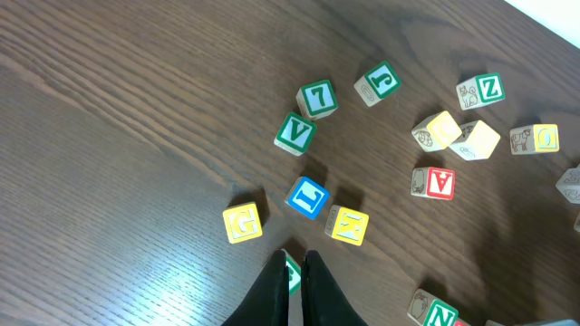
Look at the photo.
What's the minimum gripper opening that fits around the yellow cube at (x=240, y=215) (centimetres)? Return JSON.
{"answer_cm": 2.9}

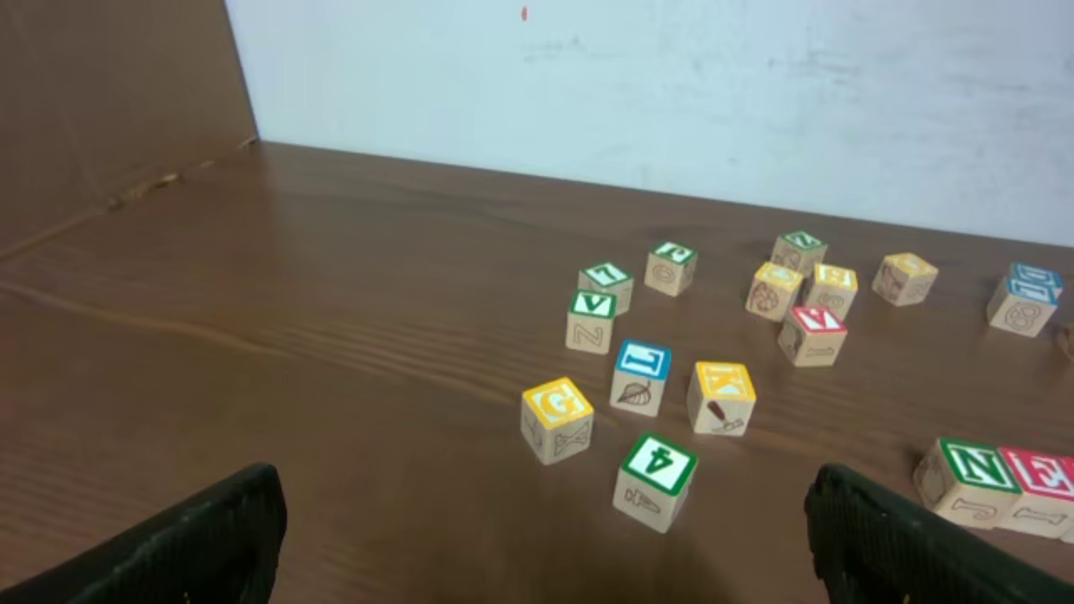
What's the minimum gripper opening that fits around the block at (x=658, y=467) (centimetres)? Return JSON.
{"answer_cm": 3.2}

